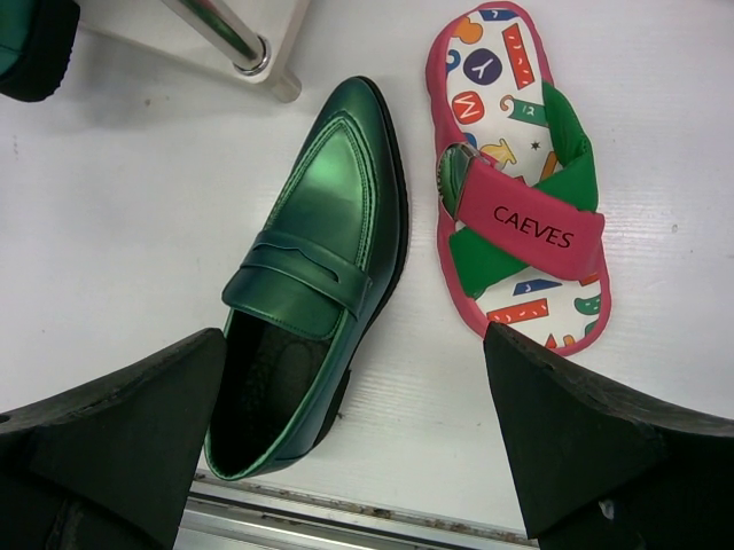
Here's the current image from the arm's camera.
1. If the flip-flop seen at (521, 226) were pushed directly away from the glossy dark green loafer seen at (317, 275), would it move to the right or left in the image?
right
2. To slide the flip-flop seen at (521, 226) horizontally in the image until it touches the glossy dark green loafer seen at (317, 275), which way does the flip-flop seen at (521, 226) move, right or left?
left
